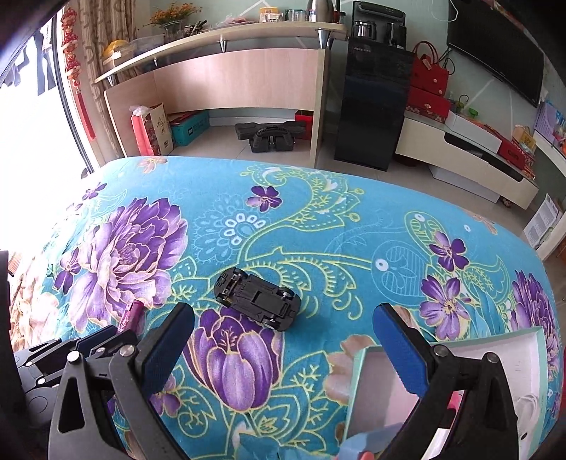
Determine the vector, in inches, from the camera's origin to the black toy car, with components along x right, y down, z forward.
(-0.2, 1.9, 6.4)
